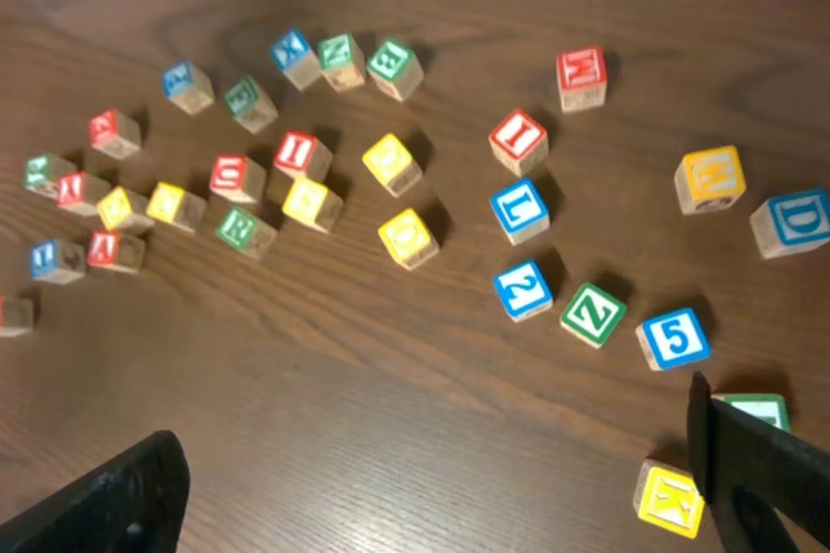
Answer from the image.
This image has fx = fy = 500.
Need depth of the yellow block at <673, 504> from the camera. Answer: 27.5 cm
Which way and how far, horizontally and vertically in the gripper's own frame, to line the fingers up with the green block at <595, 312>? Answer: 10.6 cm to the right; 7.8 cm down
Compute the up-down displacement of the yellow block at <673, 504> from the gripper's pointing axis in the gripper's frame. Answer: 16.0 cm down
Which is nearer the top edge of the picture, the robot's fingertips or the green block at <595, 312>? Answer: the green block at <595, 312>
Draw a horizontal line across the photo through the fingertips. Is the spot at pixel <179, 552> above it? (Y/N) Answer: N
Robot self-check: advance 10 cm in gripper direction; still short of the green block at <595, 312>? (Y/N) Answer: Y
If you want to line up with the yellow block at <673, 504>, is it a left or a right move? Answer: right
